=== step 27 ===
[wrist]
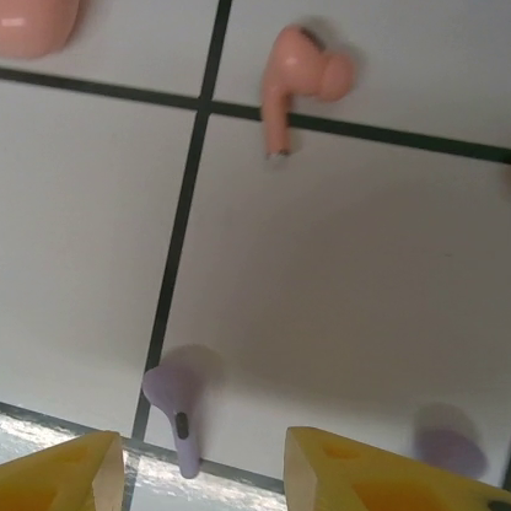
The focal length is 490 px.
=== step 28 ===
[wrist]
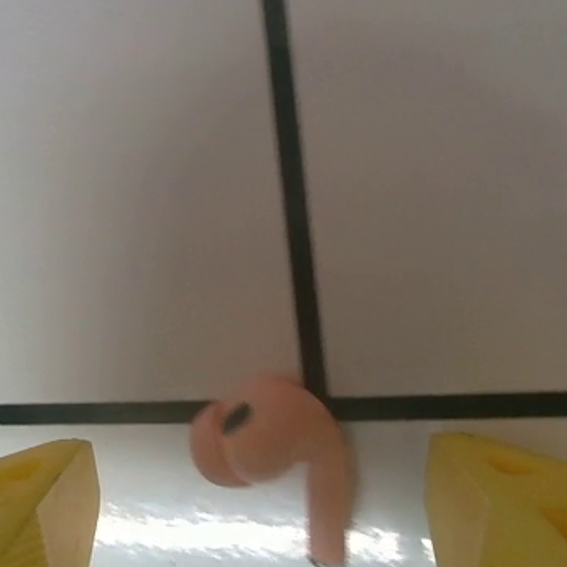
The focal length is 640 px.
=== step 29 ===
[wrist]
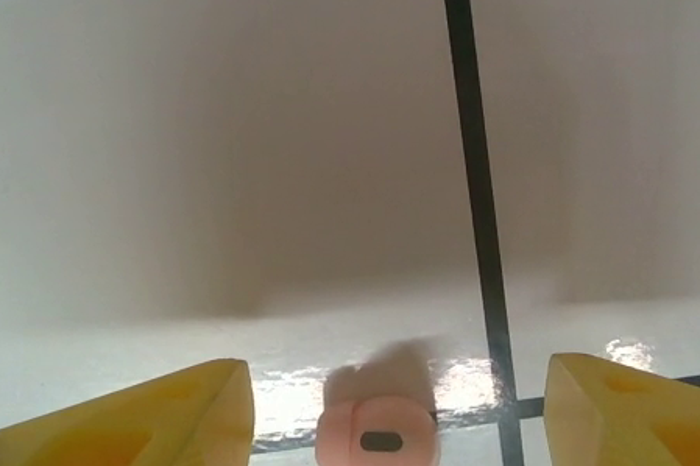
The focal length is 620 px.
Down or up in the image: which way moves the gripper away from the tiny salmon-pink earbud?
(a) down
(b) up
(b)

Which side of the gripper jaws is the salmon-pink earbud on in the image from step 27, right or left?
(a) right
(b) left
(a)

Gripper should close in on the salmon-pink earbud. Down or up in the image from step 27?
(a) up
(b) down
(a)

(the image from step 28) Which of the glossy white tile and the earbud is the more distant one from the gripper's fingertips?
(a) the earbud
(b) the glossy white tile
(b)

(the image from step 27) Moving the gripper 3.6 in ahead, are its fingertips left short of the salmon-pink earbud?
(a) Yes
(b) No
(b)

